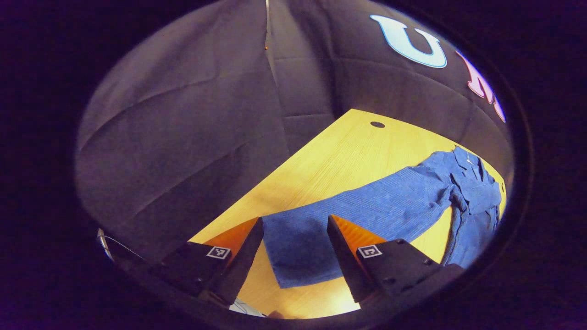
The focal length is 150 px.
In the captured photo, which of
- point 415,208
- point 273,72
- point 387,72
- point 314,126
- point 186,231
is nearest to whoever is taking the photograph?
point 415,208

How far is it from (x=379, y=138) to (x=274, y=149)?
0.542 meters

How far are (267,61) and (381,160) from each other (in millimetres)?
674

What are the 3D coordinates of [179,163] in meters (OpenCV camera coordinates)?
(-0.423, -0.022, 0.425)

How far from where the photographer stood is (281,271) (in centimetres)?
13.3

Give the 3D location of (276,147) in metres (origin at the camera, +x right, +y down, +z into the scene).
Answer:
(-0.092, -0.132, 0.790)

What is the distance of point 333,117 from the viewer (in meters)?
0.724

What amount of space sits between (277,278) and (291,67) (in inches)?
31.36

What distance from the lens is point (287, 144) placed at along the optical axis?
881 millimetres

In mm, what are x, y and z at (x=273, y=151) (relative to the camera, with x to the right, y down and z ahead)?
(-108, -108, 783)

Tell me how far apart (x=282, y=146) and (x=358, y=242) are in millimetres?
768

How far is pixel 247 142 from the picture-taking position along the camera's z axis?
63.7 centimetres

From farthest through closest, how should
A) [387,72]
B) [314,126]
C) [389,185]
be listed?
[314,126], [387,72], [389,185]

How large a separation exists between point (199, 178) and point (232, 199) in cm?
22.2

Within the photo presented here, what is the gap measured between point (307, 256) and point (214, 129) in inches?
22.04

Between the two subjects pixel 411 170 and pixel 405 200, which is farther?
pixel 411 170

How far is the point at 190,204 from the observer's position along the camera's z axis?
49.7 centimetres

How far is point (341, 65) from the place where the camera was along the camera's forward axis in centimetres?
46.3

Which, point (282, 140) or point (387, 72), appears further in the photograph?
point (282, 140)

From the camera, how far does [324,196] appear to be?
0.230m

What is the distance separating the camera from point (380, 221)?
17.4 centimetres

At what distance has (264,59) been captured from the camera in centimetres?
49.2

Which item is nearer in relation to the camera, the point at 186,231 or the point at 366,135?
the point at 366,135
